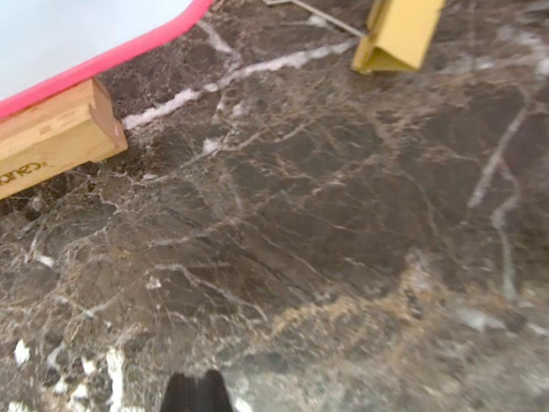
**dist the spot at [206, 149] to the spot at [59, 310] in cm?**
Approximately 9.8 centimeters

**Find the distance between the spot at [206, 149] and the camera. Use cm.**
Approximately 17.8 centimeters

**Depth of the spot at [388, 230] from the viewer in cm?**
Approximately 17.9 centimeters

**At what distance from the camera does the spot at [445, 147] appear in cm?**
Approximately 18.2 centimeters

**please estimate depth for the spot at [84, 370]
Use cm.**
Approximately 17.2 centimeters

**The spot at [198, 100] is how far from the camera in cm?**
Approximately 17.9 centimeters

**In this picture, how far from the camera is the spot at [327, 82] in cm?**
Approximately 18.1 centimeters

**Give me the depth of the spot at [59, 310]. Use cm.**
Approximately 17.3 centimeters

